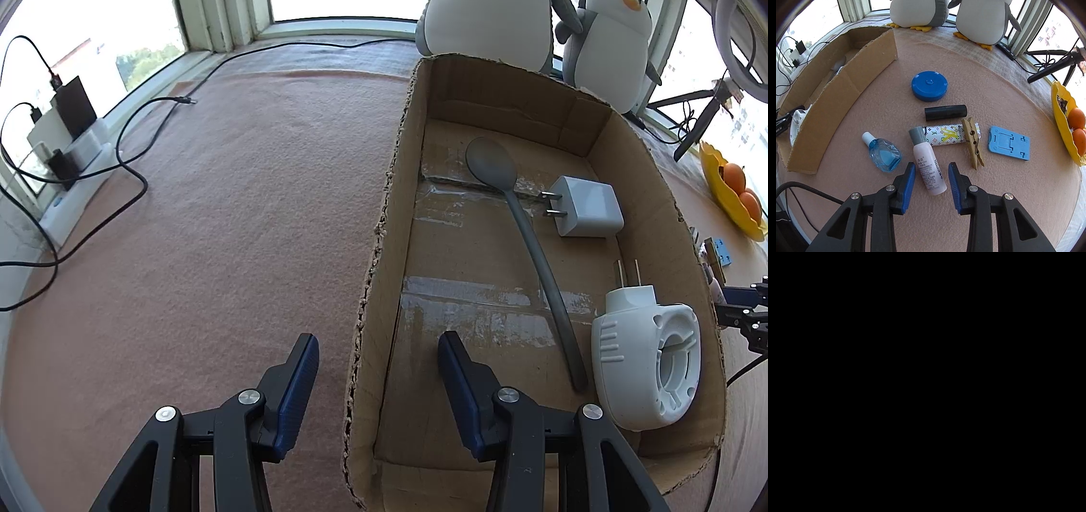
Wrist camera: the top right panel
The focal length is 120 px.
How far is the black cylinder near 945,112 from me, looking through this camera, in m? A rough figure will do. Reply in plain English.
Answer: The range from the camera to the black cylinder near 945,112 is 0.14 m.
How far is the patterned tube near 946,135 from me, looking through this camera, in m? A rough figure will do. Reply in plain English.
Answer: The range from the camera to the patterned tube near 946,135 is 0.13 m.
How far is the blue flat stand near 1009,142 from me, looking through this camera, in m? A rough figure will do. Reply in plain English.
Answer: The range from the camera to the blue flat stand near 1009,142 is 0.14 m.
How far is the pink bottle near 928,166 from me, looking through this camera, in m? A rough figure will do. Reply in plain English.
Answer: The range from the camera to the pink bottle near 928,166 is 0.11 m.
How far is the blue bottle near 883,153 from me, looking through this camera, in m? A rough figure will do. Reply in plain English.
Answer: The range from the camera to the blue bottle near 883,153 is 0.12 m.
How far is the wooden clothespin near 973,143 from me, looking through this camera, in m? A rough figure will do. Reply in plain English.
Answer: The range from the camera to the wooden clothespin near 973,143 is 0.13 m.
